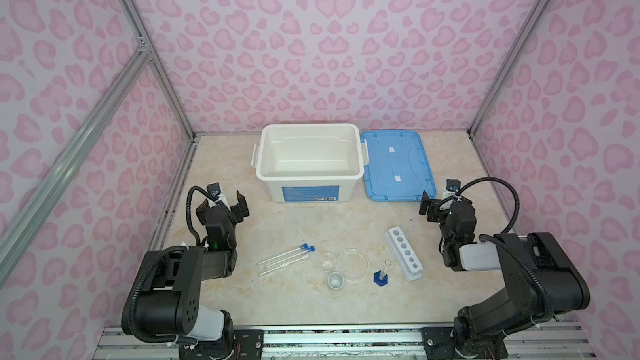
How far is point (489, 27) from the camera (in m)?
0.94
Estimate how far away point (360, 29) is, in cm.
94.9
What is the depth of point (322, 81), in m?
1.08
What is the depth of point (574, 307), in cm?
45.1
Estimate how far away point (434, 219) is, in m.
0.88
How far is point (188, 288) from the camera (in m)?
0.46
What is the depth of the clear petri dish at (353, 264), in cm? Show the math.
True size ≈ 9.3 cm
Endpoints: (353, 247), (353, 280)
Apparent size = 280 − 247 = 33 px
Focal length ≈ 300 px
Depth = focal length × true size ÷ apparent size = 300 × 9.3 ÷ 33 = 84.5 cm
